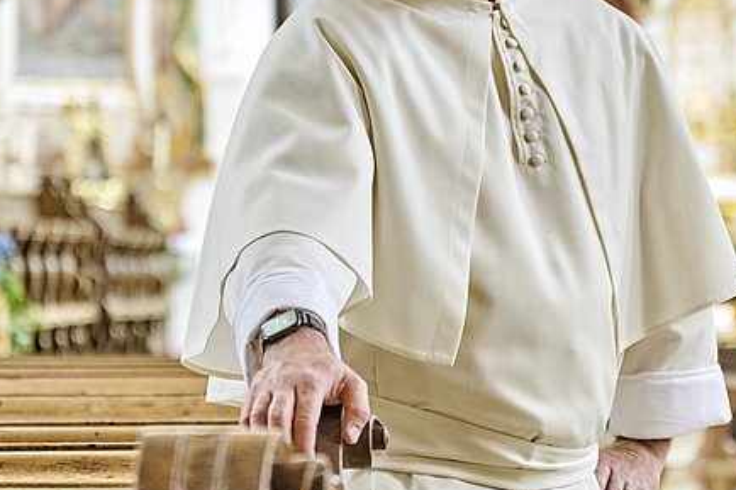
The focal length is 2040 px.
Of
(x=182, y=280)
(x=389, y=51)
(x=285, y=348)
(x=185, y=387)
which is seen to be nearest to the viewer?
(x=285, y=348)

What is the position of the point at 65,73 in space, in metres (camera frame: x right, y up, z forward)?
(-2.41, 1.36, 16.32)

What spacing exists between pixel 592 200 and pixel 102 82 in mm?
14579

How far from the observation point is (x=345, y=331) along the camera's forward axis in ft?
6.98

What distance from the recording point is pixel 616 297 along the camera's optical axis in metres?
2.24

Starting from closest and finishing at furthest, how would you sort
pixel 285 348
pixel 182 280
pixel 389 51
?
pixel 285 348 < pixel 389 51 < pixel 182 280

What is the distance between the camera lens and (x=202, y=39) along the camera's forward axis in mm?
17501

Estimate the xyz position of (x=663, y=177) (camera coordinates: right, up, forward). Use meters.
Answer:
(0.35, 0.08, 2.36)

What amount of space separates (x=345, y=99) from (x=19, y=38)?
1418 cm

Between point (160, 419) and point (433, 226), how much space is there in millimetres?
652

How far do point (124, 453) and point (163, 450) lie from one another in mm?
774

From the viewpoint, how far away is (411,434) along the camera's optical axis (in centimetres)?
210

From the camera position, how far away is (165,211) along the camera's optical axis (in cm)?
1629

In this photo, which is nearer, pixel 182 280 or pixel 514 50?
pixel 514 50

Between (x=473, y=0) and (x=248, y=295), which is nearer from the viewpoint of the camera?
(x=248, y=295)

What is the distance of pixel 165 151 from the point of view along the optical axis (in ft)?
55.1

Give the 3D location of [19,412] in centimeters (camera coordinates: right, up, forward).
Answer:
(-49, -24, 294)

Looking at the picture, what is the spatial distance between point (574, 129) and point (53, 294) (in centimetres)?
738

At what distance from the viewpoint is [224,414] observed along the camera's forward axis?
2.67m

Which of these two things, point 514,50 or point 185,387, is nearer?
point 514,50

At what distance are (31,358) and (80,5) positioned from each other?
484 inches

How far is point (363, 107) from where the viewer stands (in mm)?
2162

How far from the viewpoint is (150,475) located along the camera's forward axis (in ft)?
5.15
